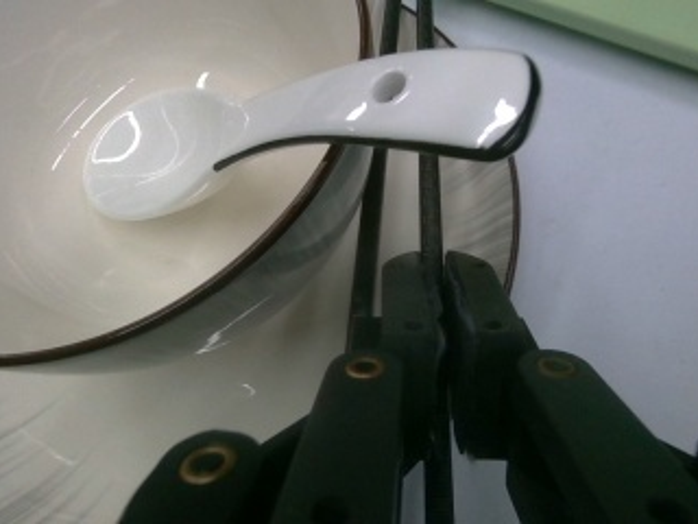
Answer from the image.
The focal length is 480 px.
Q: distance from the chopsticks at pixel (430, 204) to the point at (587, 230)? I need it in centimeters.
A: Approximately 6.5 cm
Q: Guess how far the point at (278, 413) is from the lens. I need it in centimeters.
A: Approximately 13.3 cm
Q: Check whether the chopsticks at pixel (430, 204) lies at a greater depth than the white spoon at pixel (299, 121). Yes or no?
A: Yes
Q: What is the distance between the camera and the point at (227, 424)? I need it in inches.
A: Approximately 5.3 in
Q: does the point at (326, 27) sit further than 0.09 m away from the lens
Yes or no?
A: Yes
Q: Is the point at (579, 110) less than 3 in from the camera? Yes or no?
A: No
